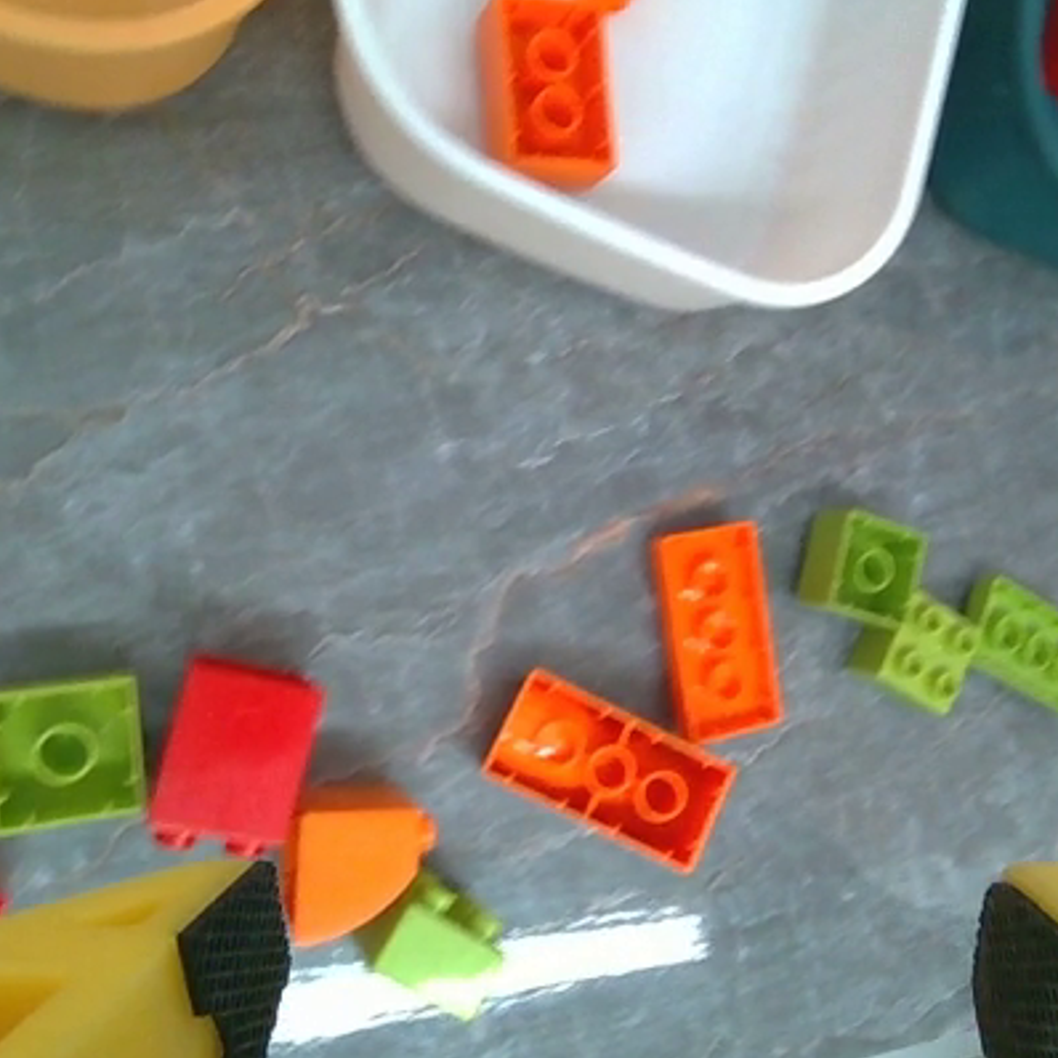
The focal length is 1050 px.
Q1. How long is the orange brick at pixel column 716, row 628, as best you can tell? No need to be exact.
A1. Approx. 6 cm

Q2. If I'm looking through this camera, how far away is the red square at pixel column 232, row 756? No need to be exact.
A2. Approx. 24 cm

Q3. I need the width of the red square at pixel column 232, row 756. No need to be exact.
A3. Approx. 3 cm

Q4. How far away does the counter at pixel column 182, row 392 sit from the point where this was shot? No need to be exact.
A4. Approx. 27 cm

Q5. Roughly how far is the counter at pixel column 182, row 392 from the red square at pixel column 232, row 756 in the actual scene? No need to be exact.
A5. Approx. 10 cm

